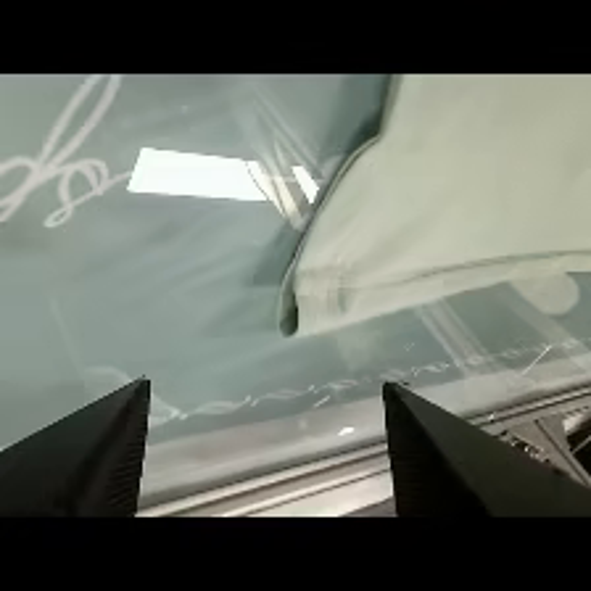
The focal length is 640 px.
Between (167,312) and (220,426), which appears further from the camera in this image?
(220,426)

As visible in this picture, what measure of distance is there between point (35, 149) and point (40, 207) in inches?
0.68

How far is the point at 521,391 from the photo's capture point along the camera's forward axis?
485 millimetres

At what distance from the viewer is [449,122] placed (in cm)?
21.4

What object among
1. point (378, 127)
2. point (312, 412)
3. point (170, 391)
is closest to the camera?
point (378, 127)

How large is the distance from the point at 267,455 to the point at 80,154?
0.755 feet

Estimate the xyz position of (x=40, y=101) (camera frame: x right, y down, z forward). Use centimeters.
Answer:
(-5.3, -4.6, 14.3)

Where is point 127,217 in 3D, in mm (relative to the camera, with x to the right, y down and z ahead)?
(-42, -25, 180)

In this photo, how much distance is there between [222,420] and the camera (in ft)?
0.966

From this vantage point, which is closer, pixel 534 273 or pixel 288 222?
pixel 288 222

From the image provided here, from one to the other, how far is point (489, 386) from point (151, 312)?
301 millimetres

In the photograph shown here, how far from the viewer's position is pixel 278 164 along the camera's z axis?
0.192 meters

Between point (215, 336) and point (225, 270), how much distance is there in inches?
1.39

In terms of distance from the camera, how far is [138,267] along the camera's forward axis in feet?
0.644

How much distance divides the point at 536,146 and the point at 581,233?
0.330 ft

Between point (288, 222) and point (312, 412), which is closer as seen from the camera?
point (288, 222)

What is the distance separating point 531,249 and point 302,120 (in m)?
0.179

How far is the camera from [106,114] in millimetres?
153

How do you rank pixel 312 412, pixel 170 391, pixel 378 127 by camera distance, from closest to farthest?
pixel 378 127, pixel 170 391, pixel 312 412

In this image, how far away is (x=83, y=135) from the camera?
155 millimetres

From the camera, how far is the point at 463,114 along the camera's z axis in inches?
8.46

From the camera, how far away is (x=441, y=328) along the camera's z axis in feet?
1.096

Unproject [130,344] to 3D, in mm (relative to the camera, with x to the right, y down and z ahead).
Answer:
(-51, 13, 221)
